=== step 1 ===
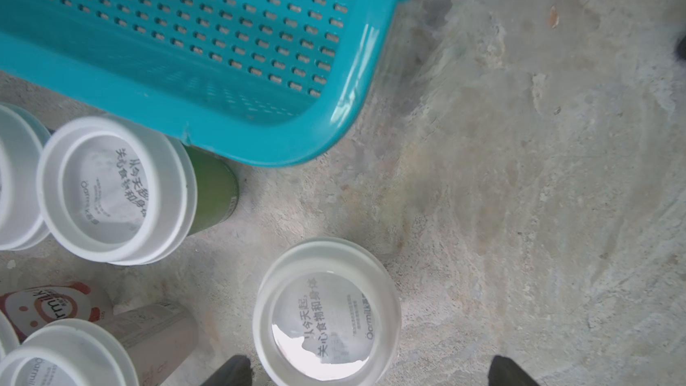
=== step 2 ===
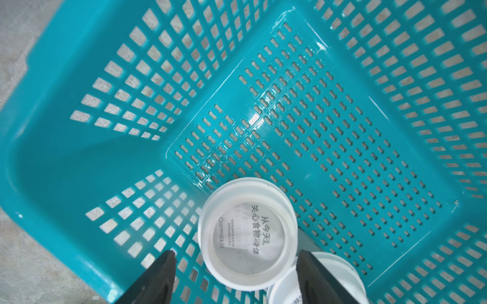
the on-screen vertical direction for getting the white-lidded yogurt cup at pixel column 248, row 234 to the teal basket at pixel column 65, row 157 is up
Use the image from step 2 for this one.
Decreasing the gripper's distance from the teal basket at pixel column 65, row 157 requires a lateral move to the left.
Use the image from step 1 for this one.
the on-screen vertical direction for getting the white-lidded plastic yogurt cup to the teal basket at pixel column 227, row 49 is up
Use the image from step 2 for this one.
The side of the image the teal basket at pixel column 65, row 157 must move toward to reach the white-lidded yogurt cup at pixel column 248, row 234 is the right.
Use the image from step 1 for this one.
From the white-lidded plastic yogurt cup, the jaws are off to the right as seen in the photo.
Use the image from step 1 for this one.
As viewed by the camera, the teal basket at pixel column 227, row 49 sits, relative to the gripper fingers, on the left.
